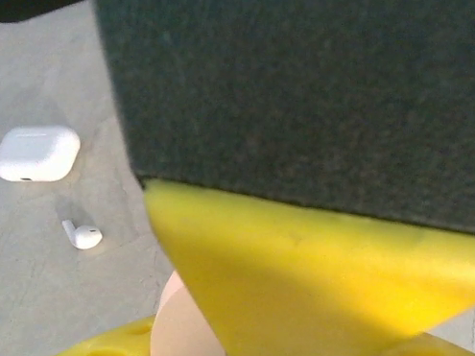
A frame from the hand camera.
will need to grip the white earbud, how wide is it I'd say 0.015 meters.
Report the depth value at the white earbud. The white earbud sits about 0.238 meters away.
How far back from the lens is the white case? Roughly 0.264 meters.
